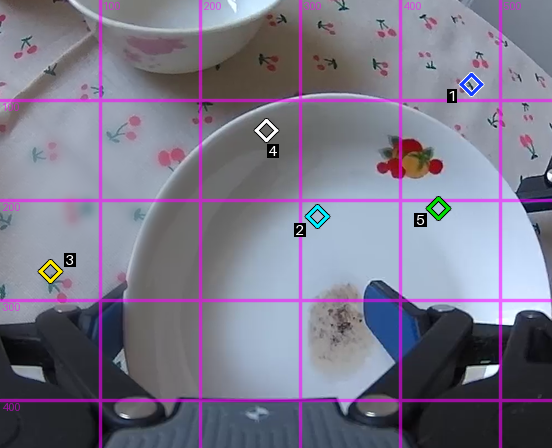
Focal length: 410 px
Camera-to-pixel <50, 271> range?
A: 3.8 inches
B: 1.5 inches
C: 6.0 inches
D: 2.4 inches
C
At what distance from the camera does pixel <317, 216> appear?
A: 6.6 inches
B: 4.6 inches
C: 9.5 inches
A
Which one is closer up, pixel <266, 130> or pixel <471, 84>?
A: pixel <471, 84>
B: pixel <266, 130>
B
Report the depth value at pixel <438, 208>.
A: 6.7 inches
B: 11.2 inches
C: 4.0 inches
A
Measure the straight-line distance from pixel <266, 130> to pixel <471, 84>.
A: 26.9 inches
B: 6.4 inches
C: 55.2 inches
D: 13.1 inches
B
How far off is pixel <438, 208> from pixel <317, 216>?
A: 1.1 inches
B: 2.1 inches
B
